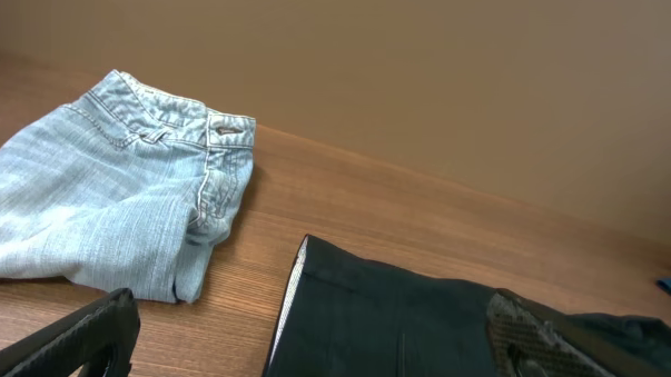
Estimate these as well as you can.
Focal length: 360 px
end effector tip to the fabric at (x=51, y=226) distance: 249 mm
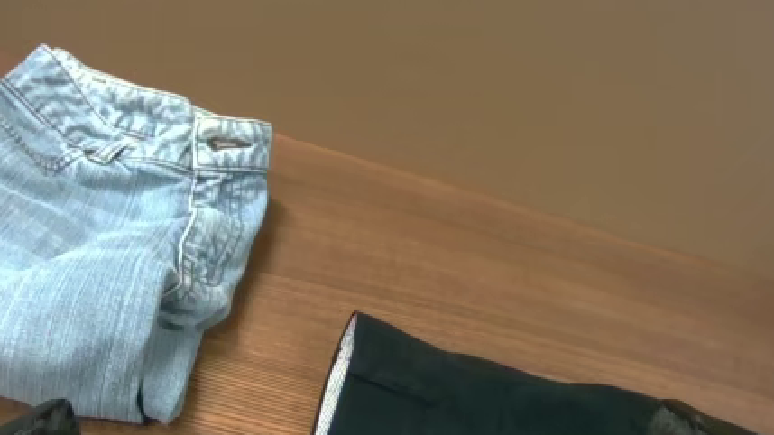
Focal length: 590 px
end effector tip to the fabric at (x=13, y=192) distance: 337 mm
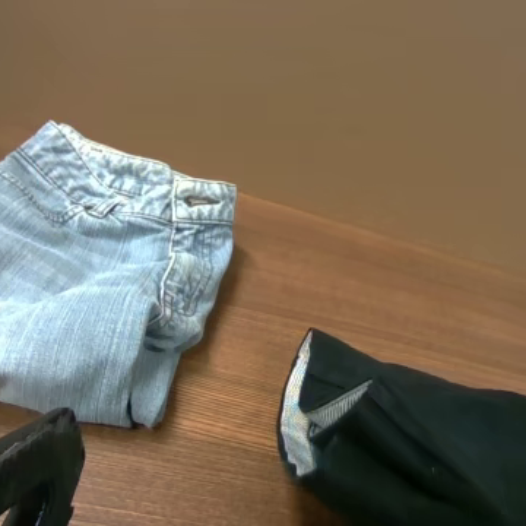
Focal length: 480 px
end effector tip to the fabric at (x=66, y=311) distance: 217 mm
